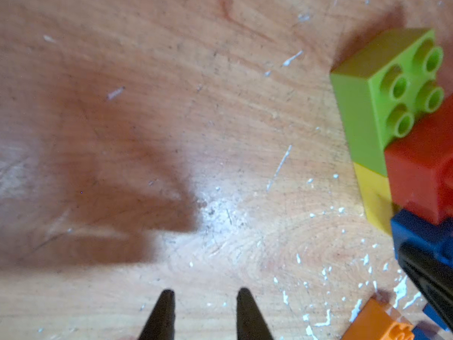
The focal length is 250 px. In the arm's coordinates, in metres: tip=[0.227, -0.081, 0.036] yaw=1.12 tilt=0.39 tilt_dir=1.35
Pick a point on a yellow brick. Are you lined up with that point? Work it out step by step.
Yellow brick: at (380, 209)
Where the gripper would land: (185, 260)
Gap right in the picture: about 0.107 m
Gap up in the picture: about 0.007 m
Picture right, in the arm's axes = (cos(yaw), sin(yaw)) = (cos(1.12), sin(1.12)) = (0.436, 0.900)
Picture up, in the arm's axes = (-sin(yaw), cos(yaw)) = (-0.900, 0.436)
Move = gap right * picture right + gap up * picture up = 0.107 * (0.436, 0.900) + 0.007 * (-0.900, 0.436) = (0.040, 0.099) m
Goal = tip + move = (0.227, -0.081) + (0.040, 0.099) = (0.267, 0.018) m
Length of the move = sqrt(0.040^2 + 0.099^2) = 0.107 m
Lined up (within 0.02 m)? 0.107 >= 0.02, so no
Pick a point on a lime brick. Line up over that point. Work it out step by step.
Lime brick: at (388, 91)
Where the gripper would land: (185, 260)
Gap right in the picture: about 0.076 m
Gap up in the picture: about 0.069 m
Picture right, in the arm's axes = (cos(yaw), sin(yaw)) = (cos(1.12), sin(1.12)) = (0.436, 0.900)
Picture up, in the arm's axes = (-sin(yaw), cos(yaw)) = (-0.900, 0.436)
Move = gap right * picture right + gap up * picture up = 0.076 * (0.436, 0.900) + 0.069 * (-0.900, 0.436) = (-0.029, 0.098) m
Goal = tip + move = (0.227, -0.081) + (-0.029, 0.098) = (0.198, 0.017) m
Length of the move = sqrt((-0.029)^2 + 0.098^2) = 0.102 m
Lined up to begin with (within 0.02 m)? 0.102 >= 0.02, so no
